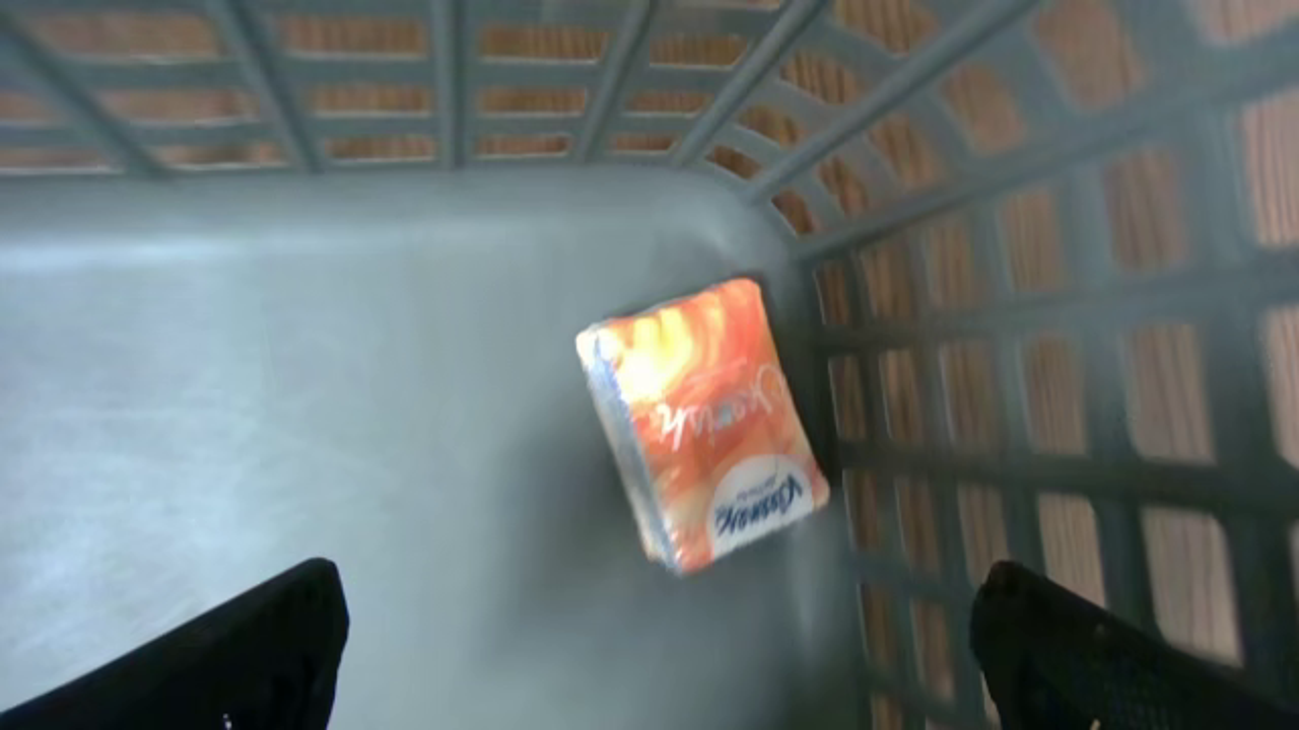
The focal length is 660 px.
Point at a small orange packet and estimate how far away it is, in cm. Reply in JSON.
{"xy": [723, 479], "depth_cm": 18.9}
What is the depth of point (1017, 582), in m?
0.087
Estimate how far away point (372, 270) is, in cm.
18.6
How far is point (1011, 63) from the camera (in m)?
0.131
